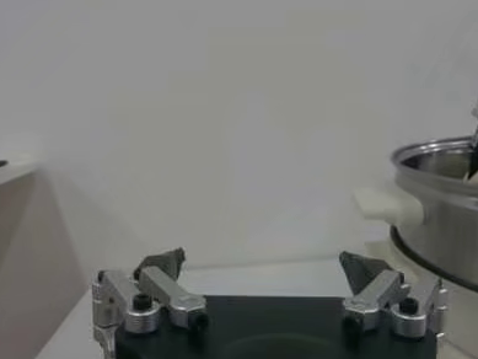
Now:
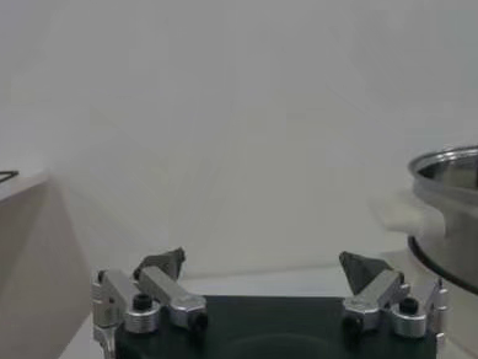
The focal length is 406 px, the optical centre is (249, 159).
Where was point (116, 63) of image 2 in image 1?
[106, 53]
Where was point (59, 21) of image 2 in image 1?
[49, 10]
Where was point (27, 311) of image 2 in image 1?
[16, 302]
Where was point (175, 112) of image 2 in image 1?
[165, 103]
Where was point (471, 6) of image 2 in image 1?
[463, 0]
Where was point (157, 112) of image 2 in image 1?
[148, 103]
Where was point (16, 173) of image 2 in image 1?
[4, 163]
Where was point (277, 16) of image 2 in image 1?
[268, 8]
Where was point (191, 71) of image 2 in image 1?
[181, 63]
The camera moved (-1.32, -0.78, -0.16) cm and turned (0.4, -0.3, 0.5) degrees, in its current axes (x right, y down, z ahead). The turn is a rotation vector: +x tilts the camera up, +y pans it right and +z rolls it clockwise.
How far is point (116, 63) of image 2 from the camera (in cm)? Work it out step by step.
In image 1: (106, 53)
Lens distortion: small
Without the rotation = (106, 53) rotated by (-0.4, 0.3, -0.5) degrees = (108, 57)
Disparity in x = 108 - 116 = -8 px, too small to triangulate
Estimated depth ≈ 64.1 cm
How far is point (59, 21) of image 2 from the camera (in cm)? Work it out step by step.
In image 1: (49, 10)
Lens distortion: small
Without the rotation = (49, 10) rotated by (-0.4, 0.3, -0.5) degrees = (51, 15)
Disparity in x = 51 - 59 = -8 px, too small to triangulate
Estimated depth ≈ 63.1 cm
